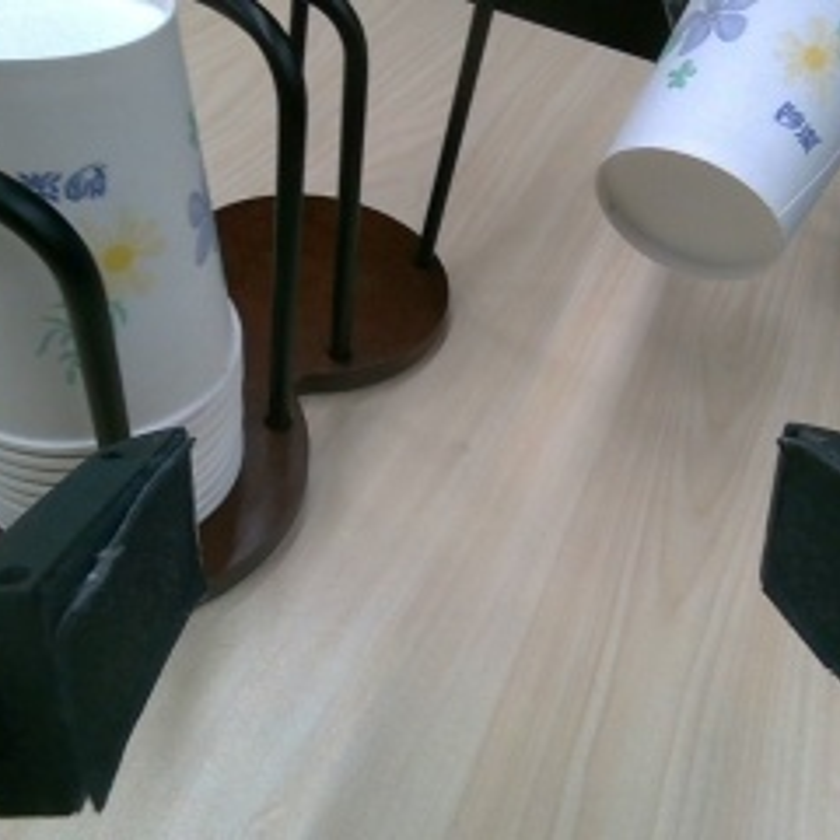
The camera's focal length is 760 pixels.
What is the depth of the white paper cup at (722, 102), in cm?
19.6
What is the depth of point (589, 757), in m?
0.192
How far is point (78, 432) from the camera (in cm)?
16.2
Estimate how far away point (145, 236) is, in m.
0.143
